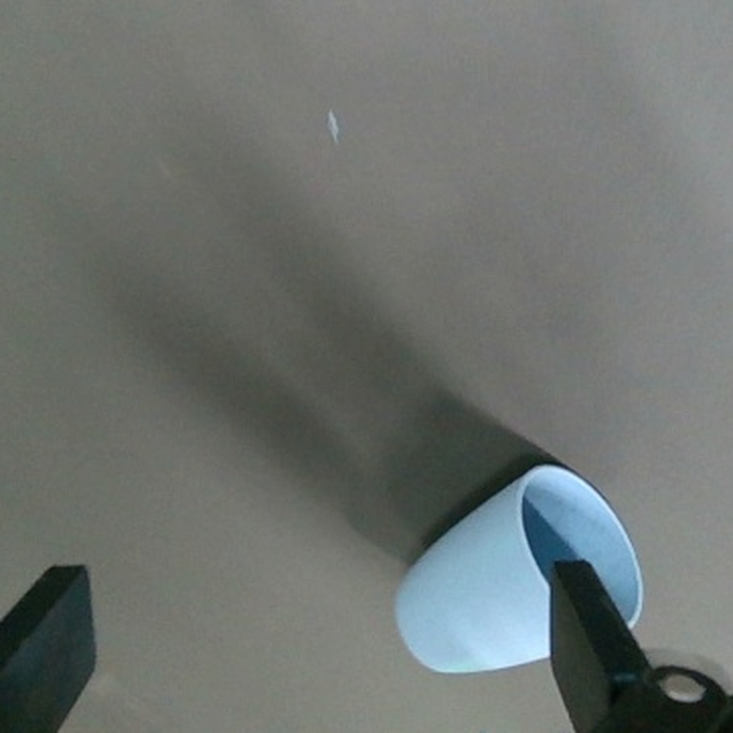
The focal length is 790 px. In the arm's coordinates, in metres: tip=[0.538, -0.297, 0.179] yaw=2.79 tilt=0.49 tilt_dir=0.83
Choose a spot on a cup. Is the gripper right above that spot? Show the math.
Cup: at (489, 602)
Where the gripper would land: (433, 240)
Offset right in the picture ~ 0.034 m
Offset up in the picture ~ -0.134 m
Picture right, in the arm's axes = (cos(yaw), sin(yaw)) = (cos(2.79), sin(2.79)) = (-0.939, 0.344)
Picture up, in the arm's axes = (-sin(yaw), cos(yaw)) = (-0.344, -0.939)
Move = offset right * picture right + offset up * picture up = 0.034 * (-0.939, 0.344) + (-0.134) * (-0.344, -0.939) = (0.014, 0.138) m
New position = tip + move = (0.538, -0.297) + (0.014, 0.138) = (0.552, -0.159) m
Distance to move = sqrt(0.014**2 + 0.138**2) = 0.139 m
Lined up (within 0.02 m)? 0.139 >= 0.02, so no
